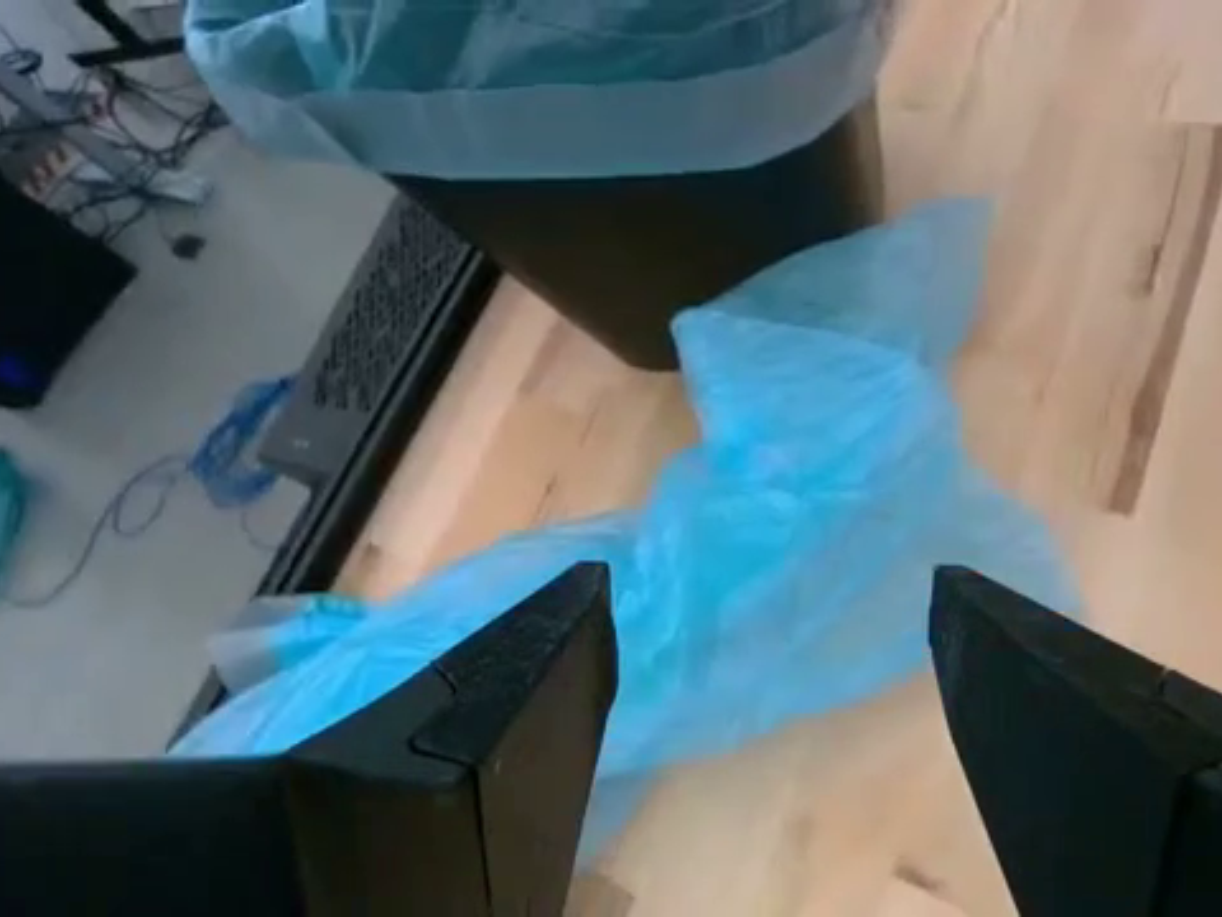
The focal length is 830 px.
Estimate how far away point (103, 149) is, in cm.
228.2
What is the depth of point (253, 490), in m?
1.639
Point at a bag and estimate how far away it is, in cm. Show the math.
Pixel: (406, 87)
Edges: (210, 89), (871, 89)
Size in the image = 871 − 210 = 661 px
True size ≈ 19.9 cm
Depth = focal length × true size / size in the image = 830 × 19.9 / 661 = 25.0 cm
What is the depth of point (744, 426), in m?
0.301
